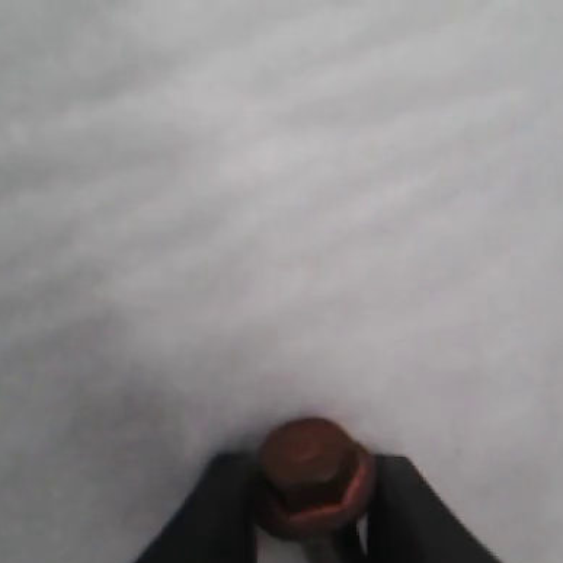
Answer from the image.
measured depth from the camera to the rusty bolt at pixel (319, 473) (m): 0.101
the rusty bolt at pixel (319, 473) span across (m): 0.016
